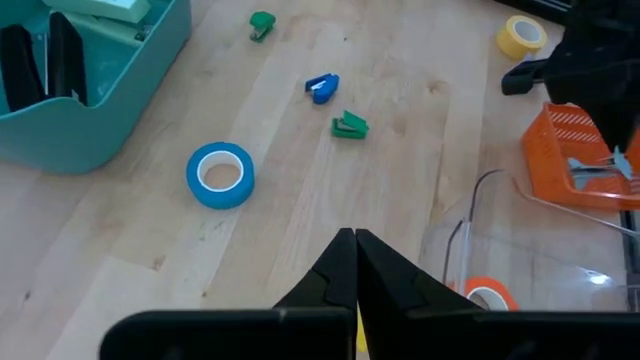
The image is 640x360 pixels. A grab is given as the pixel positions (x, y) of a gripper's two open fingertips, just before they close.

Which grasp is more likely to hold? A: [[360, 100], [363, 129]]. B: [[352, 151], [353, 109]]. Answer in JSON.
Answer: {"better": "B", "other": "finger_hits_object"}

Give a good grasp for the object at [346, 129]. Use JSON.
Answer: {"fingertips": [[349, 104], [355, 156]]}

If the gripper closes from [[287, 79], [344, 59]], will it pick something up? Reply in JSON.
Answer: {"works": false, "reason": "misses"}

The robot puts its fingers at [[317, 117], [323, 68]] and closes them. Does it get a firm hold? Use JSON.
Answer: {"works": true}

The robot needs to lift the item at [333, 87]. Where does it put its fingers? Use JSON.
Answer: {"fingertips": [[315, 76], [330, 108]]}

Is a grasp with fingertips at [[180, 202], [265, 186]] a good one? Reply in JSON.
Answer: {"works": true}

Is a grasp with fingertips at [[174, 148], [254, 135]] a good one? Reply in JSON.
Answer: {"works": false, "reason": "slips"}

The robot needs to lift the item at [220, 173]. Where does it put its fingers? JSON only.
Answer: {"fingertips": [[178, 191], [263, 166]]}

